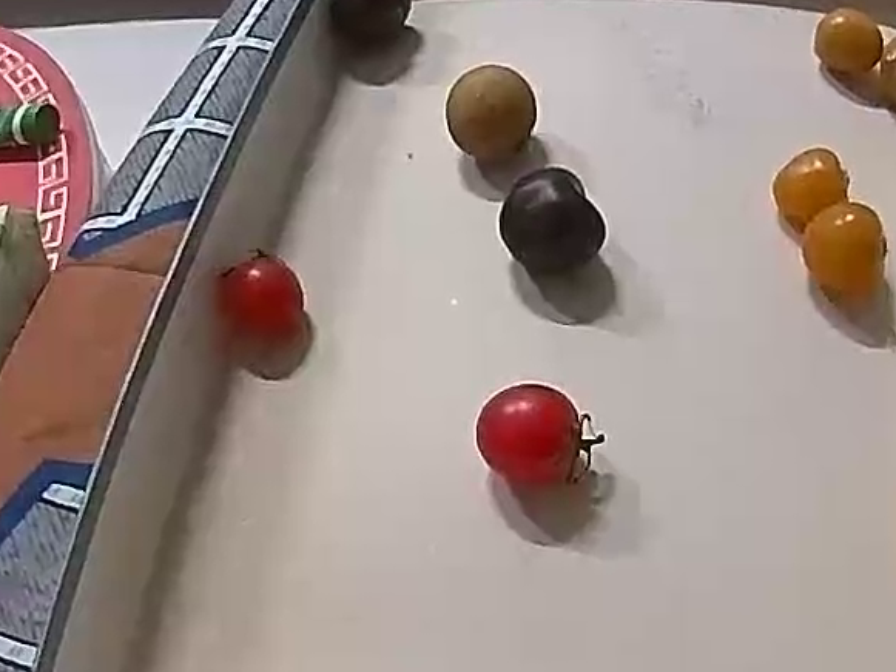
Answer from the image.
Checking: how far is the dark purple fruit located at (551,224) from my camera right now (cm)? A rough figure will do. around 23 cm
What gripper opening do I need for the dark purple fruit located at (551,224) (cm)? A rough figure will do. around 2 cm
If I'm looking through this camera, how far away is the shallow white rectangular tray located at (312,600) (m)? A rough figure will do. around 0.21 m
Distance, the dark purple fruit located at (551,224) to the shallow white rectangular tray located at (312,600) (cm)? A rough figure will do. around 11 cm
